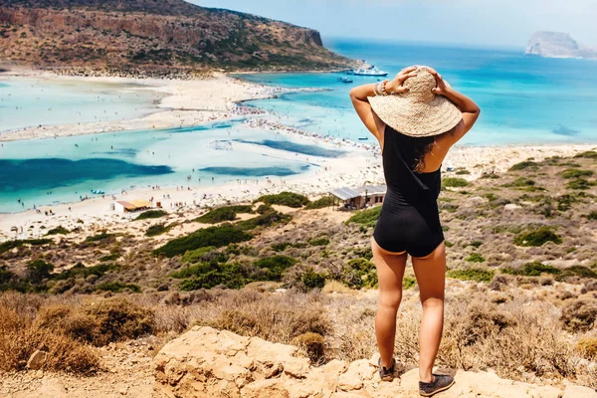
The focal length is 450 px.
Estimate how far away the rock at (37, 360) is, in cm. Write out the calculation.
Edges: (41, 349), (31, 369)
True size ≈ 16.2 cm
Size in the image = √((41 - 31)² + (369 - 349)²) = 22 px
Distance from the camera = focal length × true size / size in the image = 450 × 16.2 / 22 = 331.4 cm
